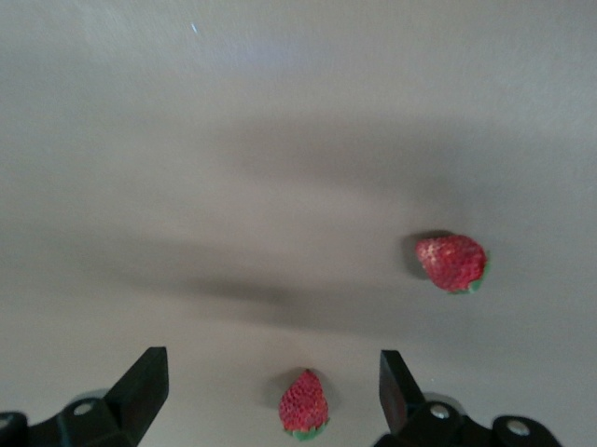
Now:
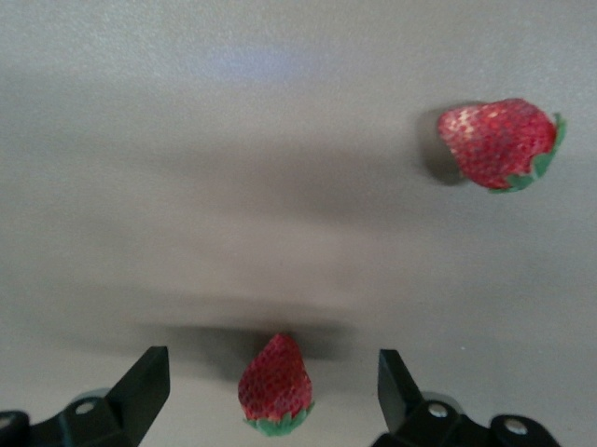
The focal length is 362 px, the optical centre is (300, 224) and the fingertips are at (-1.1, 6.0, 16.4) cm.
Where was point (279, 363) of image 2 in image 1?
[307, 394]
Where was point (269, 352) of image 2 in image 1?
[300, 386]
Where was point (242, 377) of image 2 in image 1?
[282, 403]
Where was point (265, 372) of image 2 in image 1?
[298, 400]
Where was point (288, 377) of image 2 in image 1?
[313, 403]
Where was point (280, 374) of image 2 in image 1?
[308, 401]
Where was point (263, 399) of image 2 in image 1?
[297, 418]
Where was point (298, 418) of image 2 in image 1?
[320, 429]
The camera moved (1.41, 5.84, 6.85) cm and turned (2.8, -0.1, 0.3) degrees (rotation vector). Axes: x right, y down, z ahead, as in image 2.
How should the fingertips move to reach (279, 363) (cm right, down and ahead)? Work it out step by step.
In image 1: (307, 394)
Lens distortion: small
Without the rotation = (307, 394) rotated by (-2.8, 0.1, -0.3) degrees = (309, 416)
Disparity in y = 416 − 363 = 53 px
Pixels from centre = 416 − 224 = 192 px
Depth = (focal length × move down − pixels from centre × move ahead) / disparity = (362 × 5.84 − 192 × 6.85) / 53 = (2114.08 − 1315.2) / 53 = 798.88 / 53 = 15.1 cm
Right of the camera = (x − centre x) × depth / focal length = (279 − 300) × 15.1 / 362 = -0.9 cm
Down from the camera = (y − centre y) × depth / focal length = (363 − 224) × 15.1 / 362 = 5.8 cm
Offset = (right, down, depth) − fingertips = (-0.9, 5.8, 15.1) − (-1.1, 6.0, 16.4) = (0.2, -0.2, -1.3) cm
Is that point where the fingertips would close? yes
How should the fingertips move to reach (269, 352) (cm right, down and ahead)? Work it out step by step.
In image 1: (300, 386)
Lens distortion: small
Without the rotation = (300, 386) rotated by (-2.8, 0.1, -0.3) degrees = (302, 408)
Disparity in y = 408 − 352 = 56 px
Pixels from centre = 408 − 224 = 184 px
Depth = (focal length × move down − pixels from centre × move ahead) / disparity = (362 × 5.84 − 184 × 6.85) / 56 = (2114.08 − 1260.4) / 56 = 853.68 / 56 = 15.2 cm
Right of the camera = (x − centre x) × depth / focal length = (269 − 300) × 15.2 / 362 = -1.3 cm
Down from the camera = (y − centre y) × depth / focal length = (352 − 224) × 15.2 / 362 = 5.4 cm
Offset = (right, down, depth) − fingertips = (-1.3, 5.4, 15.2) − (-1.1, 6.0, 16.4) = (-0.2, -0.6, -1.2) cm
Is that point where the fingertips would close? yes
